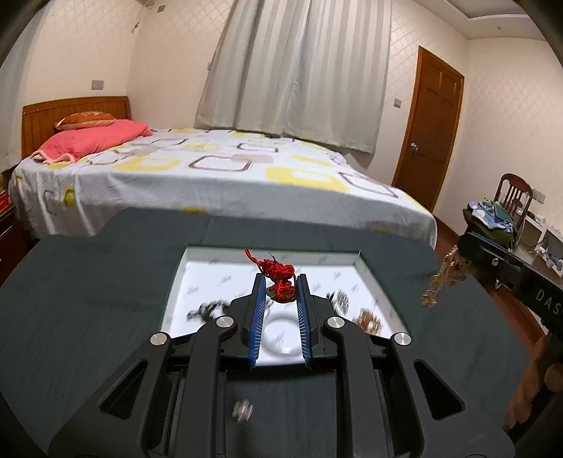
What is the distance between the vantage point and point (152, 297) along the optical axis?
0.271 metres

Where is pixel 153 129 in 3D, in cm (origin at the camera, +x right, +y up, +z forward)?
(-126.1, 96.8, 170.2)

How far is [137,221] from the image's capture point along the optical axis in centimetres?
46.4

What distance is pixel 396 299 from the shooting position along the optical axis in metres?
0.349

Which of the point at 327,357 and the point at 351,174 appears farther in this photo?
the point at 351,174

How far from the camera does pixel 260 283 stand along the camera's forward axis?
0.109 m

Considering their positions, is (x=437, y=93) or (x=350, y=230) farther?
(x=437, y=93)

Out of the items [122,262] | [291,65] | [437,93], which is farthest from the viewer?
[437,93]

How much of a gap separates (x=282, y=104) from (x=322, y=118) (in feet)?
1.253

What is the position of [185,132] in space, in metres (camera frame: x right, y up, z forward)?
(-0.782, 0.778, 1.535)

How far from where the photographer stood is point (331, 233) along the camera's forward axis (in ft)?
1.868

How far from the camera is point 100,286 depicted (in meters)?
0.252

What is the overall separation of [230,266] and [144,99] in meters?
2.184

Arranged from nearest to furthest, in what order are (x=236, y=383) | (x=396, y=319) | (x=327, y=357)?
(x=327, y=357), (x=236, y=383), (x=396, y=319)

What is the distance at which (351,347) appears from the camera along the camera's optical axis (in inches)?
2.48

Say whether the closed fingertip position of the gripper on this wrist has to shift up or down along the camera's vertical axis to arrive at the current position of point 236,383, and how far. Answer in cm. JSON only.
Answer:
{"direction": "down", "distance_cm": 13.7}

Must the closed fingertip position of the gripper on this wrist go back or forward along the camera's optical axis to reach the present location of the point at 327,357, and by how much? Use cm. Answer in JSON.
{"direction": "back", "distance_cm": 6.6}

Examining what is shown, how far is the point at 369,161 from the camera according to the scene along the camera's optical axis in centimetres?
202.1

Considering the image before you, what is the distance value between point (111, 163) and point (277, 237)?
0.707 meters

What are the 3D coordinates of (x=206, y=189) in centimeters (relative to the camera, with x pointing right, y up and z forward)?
(-21.0, 10.8, 57.6)

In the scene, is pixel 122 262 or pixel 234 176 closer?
pixel 122 262

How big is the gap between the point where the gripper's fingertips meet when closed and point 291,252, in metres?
0.255

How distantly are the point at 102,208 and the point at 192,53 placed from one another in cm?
179.0

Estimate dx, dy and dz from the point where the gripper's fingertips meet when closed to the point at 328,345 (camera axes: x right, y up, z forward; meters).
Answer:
(0.017, -0.008, -0.061)

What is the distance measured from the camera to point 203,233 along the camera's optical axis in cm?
47.9

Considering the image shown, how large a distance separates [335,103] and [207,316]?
194.8cm

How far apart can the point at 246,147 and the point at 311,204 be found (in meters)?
0.684
